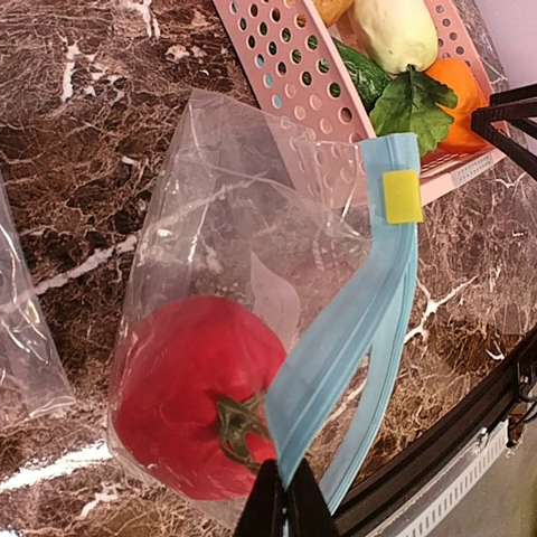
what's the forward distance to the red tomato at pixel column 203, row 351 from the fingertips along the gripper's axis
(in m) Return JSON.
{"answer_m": 0.045}
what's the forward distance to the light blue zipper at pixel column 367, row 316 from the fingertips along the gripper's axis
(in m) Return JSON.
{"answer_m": 0.017}
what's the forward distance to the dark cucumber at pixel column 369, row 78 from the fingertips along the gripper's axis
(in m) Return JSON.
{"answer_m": 0.218}
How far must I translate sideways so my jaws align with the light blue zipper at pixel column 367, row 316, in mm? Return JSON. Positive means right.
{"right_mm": 20}
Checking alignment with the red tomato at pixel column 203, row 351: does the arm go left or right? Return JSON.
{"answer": "left"}
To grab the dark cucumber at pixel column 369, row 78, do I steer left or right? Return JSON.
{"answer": "right"}
